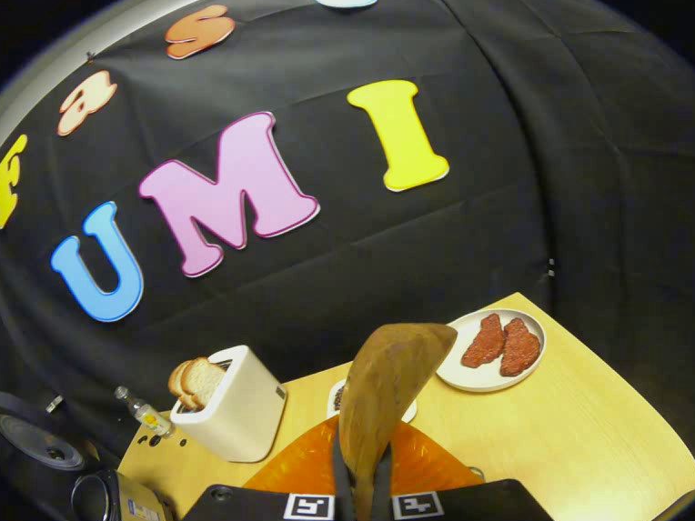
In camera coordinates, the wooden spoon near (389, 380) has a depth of 4 inches.
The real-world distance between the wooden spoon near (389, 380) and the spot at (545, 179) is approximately 32 inches.
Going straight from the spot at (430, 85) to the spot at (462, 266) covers 21 inches.
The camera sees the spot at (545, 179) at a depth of 25 inches.
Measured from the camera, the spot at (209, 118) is 22 inches away.
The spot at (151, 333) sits 25 inches from the camera.
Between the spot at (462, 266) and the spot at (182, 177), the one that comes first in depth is the spot at (182, 177).
